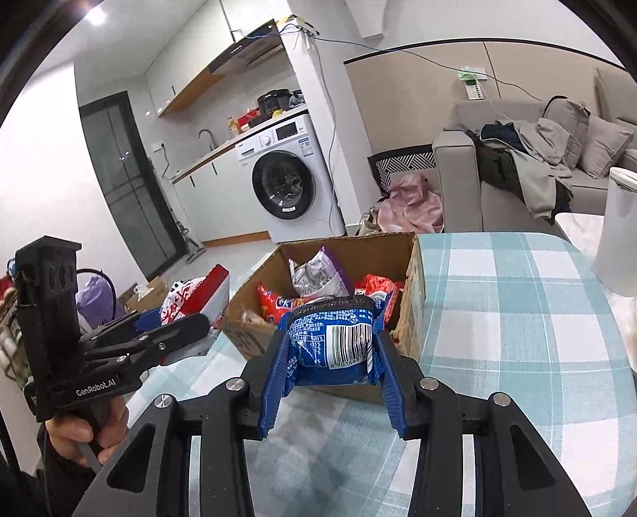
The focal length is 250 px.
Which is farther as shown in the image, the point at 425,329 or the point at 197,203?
the point at 197,203

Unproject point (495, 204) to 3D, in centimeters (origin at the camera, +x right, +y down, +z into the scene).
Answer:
(84.0, -27.4, 96.0)

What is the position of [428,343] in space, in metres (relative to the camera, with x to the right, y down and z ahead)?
(0.134, 0.103, 0.271)

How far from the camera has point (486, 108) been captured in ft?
3.843

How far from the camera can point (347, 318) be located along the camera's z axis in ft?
0.396

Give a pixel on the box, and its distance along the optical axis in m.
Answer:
(413, 279), 0.215 m

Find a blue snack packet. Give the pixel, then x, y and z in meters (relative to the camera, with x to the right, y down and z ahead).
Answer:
(333, 340), at (0.007, 0.039, 0.114)

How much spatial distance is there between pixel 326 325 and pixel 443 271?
32.5 cm

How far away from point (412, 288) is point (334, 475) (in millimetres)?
194

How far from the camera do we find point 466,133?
1.136 m

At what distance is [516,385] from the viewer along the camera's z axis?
172 mm

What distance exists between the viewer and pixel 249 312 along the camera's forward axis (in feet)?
0.988

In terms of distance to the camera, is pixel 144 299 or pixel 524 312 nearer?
pixel 524 312

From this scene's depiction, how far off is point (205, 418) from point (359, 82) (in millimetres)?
2239

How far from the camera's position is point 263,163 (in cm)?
164.4

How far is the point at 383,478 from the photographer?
153 millimetres

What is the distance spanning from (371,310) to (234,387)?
80 millimetres

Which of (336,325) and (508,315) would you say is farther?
(508,315)

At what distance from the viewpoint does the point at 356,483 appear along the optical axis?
155 mm
